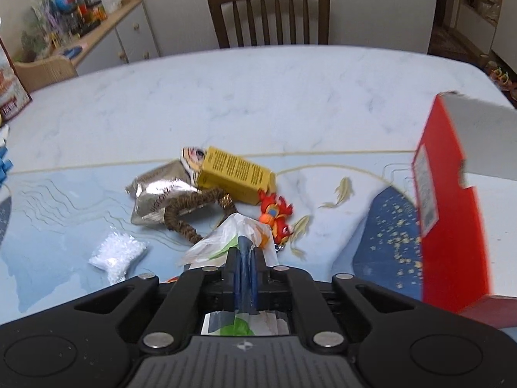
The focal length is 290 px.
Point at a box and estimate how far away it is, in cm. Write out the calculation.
Position in the image: (241, 177)
Endpoints: (202, 165), (274, 191)
Span in the image = sqrt((274 - 202)**2 + (191 - 165)**2) = 77 px
Actual span ~ 7.8 cm
Depth = focal length * actual span / span in the image = 290 * 7.8 / 77 = 29.4 cm
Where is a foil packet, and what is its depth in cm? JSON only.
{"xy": [155, 188], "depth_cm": 29.3}
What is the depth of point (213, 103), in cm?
44.3
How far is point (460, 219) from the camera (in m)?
0.178
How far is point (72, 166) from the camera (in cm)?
40.6
